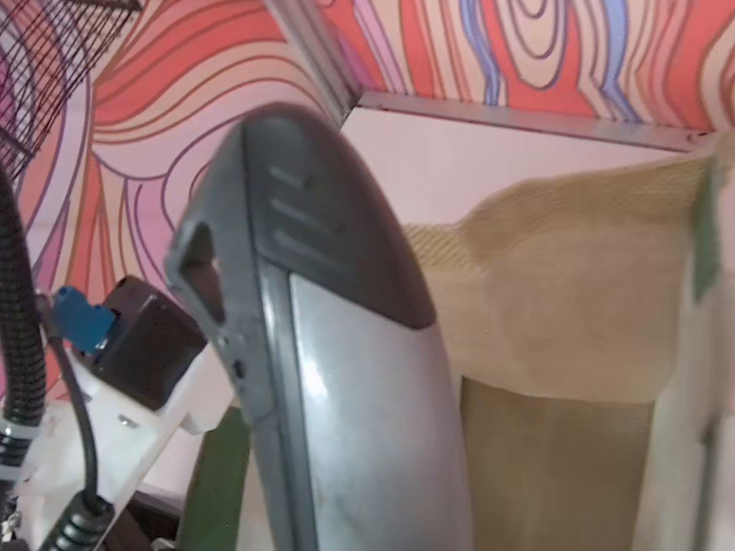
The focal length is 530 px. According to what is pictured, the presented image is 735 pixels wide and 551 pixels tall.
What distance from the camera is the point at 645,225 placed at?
20.4 cm

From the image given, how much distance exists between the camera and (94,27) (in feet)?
1.589

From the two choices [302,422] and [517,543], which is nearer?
[302,422]

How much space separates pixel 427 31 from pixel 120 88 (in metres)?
0.300

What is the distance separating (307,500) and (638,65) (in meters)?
0.472

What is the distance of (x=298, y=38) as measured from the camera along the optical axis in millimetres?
648

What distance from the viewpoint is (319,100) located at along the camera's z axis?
27.57 inches

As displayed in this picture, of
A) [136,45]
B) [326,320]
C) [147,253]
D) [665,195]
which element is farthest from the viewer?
[147,253]

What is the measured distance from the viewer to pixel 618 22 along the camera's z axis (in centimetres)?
42.4

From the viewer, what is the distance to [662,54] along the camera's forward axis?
1.380 ft

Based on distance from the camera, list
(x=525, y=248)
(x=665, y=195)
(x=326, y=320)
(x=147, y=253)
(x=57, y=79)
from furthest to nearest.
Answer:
1. (x=147, y=253)
2. (x=57, y=79)
3. (x=525, y=248)
4. (x=665, y=195)
5. (x=326, y=320)

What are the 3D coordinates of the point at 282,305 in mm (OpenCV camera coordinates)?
(-11, 4, 71)

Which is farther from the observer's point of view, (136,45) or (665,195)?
(136,45)

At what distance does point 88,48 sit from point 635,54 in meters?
0.459

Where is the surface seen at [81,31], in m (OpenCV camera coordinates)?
(-0.242, -0.191, 0.477)

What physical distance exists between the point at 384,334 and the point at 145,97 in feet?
1.785

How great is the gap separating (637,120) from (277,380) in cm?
49.6

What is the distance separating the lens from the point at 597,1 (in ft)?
1.385

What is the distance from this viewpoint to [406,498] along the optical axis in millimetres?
71

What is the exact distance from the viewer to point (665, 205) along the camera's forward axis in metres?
0.193

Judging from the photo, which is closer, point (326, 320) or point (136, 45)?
point (326, 320)

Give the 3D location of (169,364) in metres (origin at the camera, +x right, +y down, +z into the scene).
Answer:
(-0.063, 0.027, 0.170)

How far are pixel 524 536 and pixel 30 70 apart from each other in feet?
1.676
